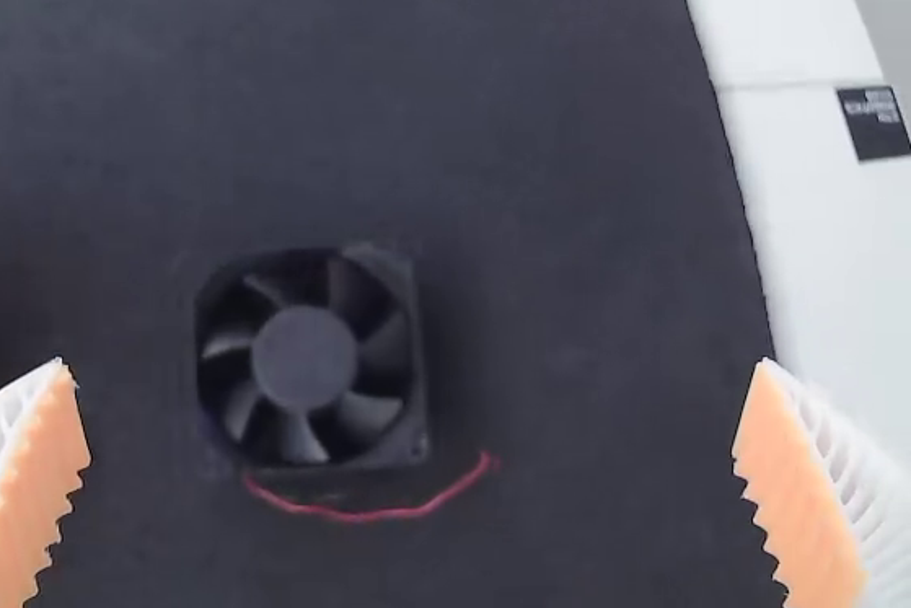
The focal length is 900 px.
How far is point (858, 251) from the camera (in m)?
0.421
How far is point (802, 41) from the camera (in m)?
0.464
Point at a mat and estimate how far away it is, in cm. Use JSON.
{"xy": [359, 36], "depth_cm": 44.1}
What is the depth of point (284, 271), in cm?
37.4
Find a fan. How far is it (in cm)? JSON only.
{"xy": [303, 359], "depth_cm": 35.9}
